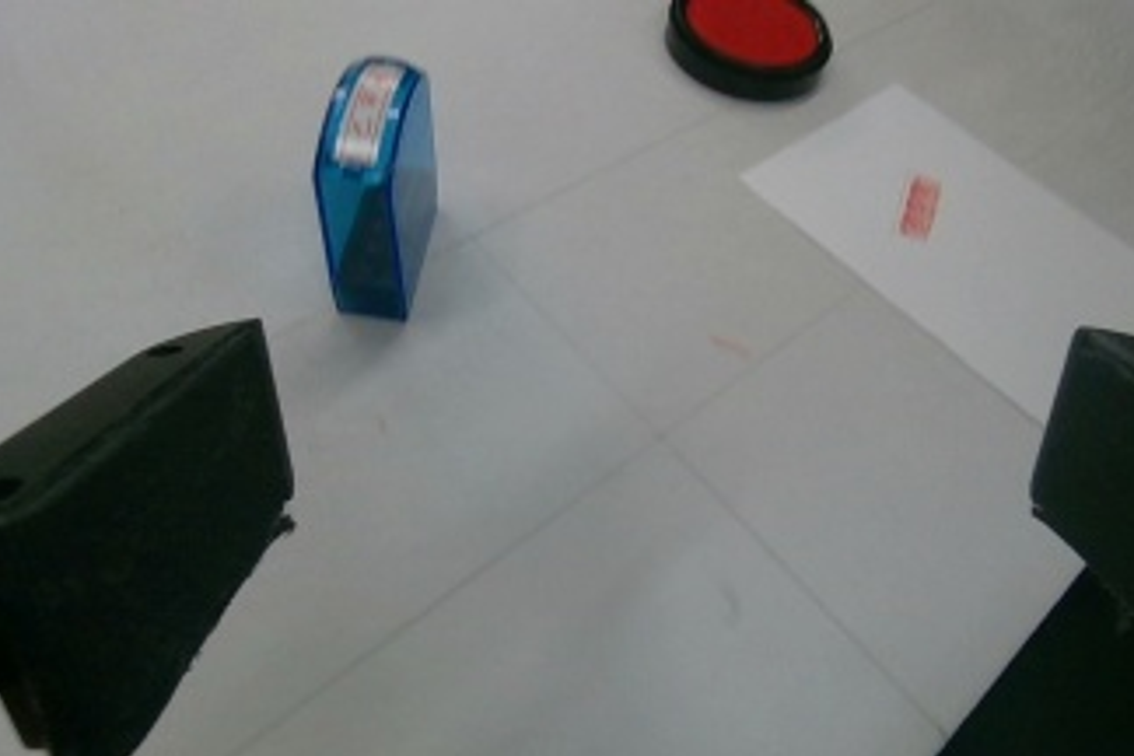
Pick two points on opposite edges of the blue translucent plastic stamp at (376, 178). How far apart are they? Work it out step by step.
True size ≈ 6.8 cm
Edge pixels: (376, 57), (376, 313)
Size in the image = 313 - 57 = 256 px
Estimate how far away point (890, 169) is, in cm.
29.6
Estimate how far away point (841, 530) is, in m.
0.214
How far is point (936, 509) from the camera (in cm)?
22.2
